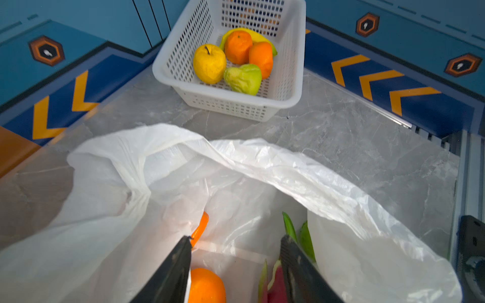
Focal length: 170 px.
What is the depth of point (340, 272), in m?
0.19
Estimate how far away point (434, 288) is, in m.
0.13
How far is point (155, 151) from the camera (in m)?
0.17
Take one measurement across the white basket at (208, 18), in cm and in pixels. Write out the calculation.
Physical size ≈ 27.2 cm
Opposite edges: (156, 57), (303, 61)
Size in the image = sqrt((303 - 156)^2 + (61 - 57)^2) = 147 px
